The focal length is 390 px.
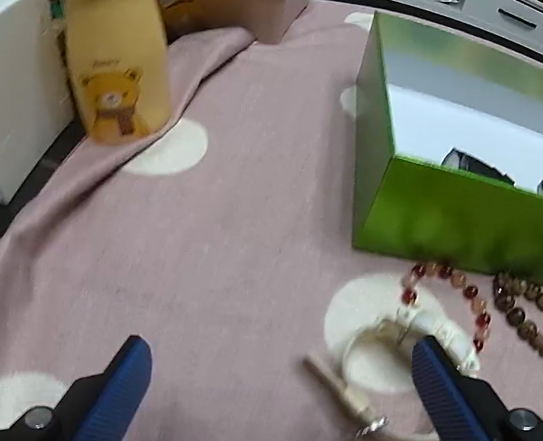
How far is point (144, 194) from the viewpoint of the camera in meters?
0.235

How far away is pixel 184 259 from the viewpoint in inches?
8.25

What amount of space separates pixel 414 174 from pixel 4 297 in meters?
0.214

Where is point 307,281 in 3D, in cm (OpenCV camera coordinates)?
(1.9, 3.3, 21.0)

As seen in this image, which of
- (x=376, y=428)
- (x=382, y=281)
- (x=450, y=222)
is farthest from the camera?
(x=382, y=281)

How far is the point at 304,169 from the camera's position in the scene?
26.5 centimetres

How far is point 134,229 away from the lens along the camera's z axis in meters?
0.218

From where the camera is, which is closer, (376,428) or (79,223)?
(376,428)

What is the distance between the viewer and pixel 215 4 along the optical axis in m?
0.350

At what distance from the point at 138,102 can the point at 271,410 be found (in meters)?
0.207

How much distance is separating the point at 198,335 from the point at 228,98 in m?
0.202

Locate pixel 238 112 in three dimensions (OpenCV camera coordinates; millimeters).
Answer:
(-26, -85, 298)

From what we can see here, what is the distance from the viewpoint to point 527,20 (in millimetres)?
1469

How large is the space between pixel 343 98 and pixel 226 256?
0.630 feet

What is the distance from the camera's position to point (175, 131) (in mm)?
275

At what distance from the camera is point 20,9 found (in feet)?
0.589

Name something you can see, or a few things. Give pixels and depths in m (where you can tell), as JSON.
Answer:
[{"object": "yellow bear jar", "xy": [115, 48], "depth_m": 0.212}, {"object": "black watch band", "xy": [477, 166]}, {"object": "red bead bracelet", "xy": [446, 286]}, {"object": "green box", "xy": [503, 220], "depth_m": 0.184}, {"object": "brown bead bracelet", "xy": [535, 318]}]

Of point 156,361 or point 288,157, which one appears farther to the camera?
point 288,157
